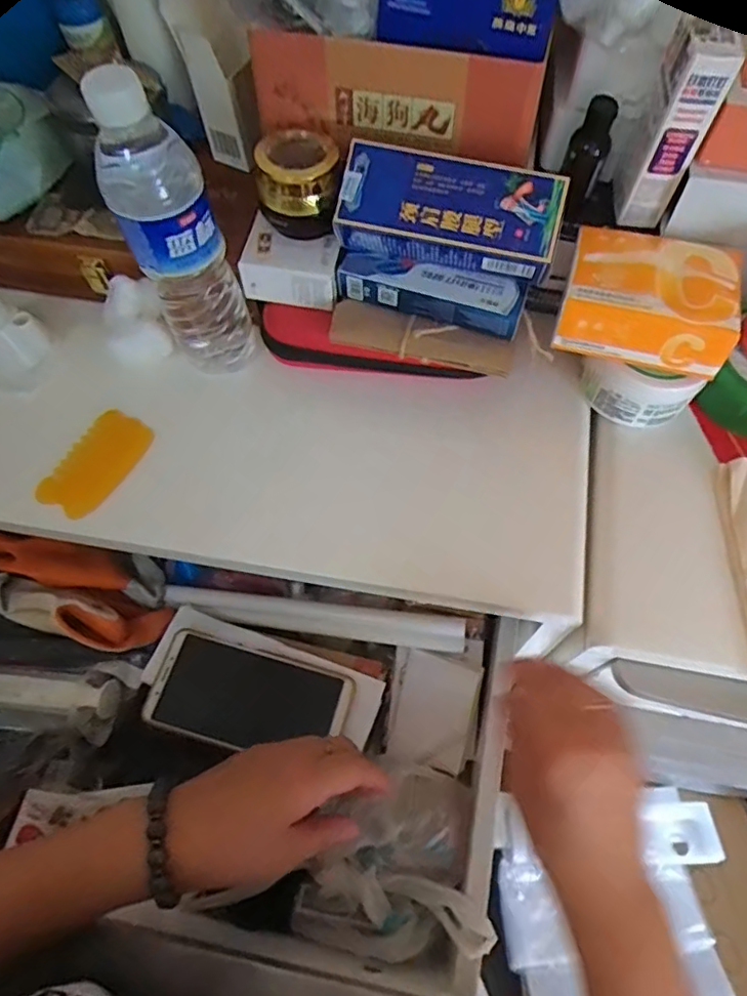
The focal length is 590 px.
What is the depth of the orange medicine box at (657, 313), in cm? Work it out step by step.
Opposite edges: (566, 285), (741, 322)
Physical size ≈ 13.0 cm
Apparent size = √((741 - 566)² + (322 - 285)²) = 179 px
Distance = focal length × physical size / apparent size = 590 × 13.0 / 179 = 42.8 cm
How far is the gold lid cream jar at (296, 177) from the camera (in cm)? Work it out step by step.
Opposite edges: (298, 129), (298, 239)
Physical size ≈ 8.0 cm
Apparent size = 239 - 129 = 110 px
Distance = focal length × physical size / apparent size = 590 × 8.0 / 110 = 42.9 cm
